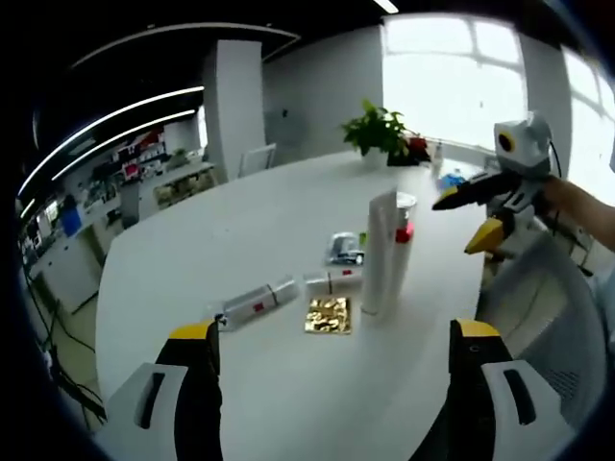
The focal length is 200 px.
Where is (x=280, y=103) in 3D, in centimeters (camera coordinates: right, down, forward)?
(-74.9, -207.6, 260.8)

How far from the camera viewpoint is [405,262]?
24.5cm

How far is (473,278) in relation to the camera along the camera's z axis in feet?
1.018

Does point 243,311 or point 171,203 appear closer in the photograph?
point 243,311

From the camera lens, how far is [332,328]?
0.258m

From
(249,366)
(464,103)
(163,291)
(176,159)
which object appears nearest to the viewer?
(249,366)

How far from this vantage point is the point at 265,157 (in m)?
1.313

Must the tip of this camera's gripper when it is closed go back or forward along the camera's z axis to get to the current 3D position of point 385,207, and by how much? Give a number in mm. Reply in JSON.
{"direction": "forward", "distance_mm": 49}

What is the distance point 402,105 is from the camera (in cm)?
182.8

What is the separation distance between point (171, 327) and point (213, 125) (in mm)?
2702

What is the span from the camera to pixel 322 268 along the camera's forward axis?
37.2 cm

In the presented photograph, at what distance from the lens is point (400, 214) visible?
21.4 cm

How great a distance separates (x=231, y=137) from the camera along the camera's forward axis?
2162mm

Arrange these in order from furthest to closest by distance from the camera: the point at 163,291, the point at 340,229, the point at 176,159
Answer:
1. the point at 176,159
2. the point at 340,229
3. the point at 163,291

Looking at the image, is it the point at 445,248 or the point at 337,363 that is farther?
the point at 445,248

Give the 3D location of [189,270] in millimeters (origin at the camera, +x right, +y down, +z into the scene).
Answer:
(-307, 74, 371)

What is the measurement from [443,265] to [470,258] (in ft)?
0.258

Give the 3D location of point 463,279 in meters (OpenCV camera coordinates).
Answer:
(0.253, 0.079, 0.314)

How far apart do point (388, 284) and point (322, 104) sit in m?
2.770

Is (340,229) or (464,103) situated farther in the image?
(464,103)

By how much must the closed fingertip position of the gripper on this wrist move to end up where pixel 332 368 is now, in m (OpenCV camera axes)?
(0.007, 0.108, 0.084)

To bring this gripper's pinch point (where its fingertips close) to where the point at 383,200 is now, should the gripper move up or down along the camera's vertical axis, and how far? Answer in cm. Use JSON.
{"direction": "up", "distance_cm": 8.2}

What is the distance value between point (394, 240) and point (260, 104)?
2897 millimetres

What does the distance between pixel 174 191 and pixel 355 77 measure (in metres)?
3.710

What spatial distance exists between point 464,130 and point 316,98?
1914 mm

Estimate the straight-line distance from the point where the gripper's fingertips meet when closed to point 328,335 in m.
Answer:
0.151

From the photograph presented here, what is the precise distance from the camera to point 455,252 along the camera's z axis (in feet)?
1.261
